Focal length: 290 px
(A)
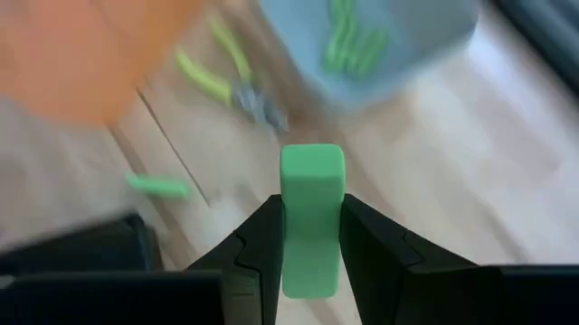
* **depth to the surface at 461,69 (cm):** 31
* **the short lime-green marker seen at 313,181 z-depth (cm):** 10
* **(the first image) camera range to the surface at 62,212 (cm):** 28
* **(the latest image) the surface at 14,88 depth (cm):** 30
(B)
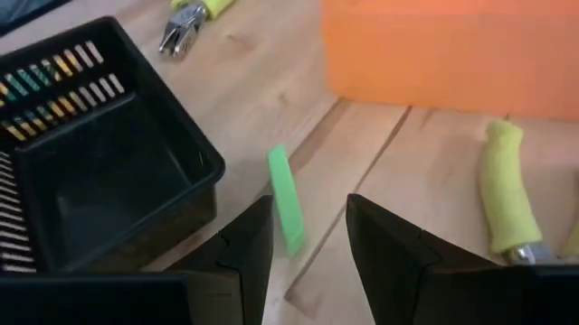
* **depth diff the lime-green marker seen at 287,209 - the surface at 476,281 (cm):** 9
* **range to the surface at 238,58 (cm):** 24
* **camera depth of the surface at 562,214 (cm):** 15
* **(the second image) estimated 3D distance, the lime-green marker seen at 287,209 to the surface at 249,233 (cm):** 7
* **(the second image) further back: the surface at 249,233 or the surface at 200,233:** surface at 200,233
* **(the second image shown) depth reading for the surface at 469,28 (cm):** 15
